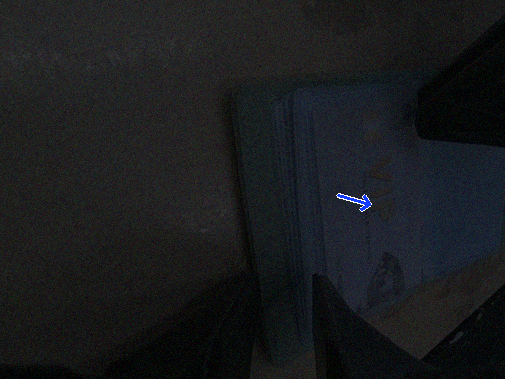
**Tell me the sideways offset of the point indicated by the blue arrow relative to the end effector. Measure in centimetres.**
3.3 to the right

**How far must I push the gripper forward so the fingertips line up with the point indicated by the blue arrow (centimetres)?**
3.2

